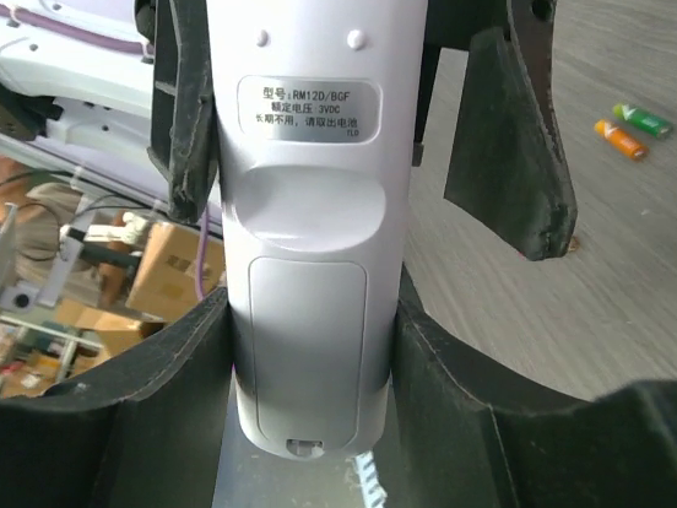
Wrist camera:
Q: Judge whether the spot at (119, 118) lies more than 21 centimetres away from the camera. Answer yes or no.
A: yes
Q: Which has more distance from the camera: the spot at (648, 7) or the spot at (351, 471)?
A: the spot at (351, 471)
Q: Pick the farther one: the spot at (303, 117) or the spot at (439, 308).
A: the spot at (439, 308)
Q: How far is the spot at (624, 259) from me, looking through this camera? Measure in cm.
A: ~29 centimetres
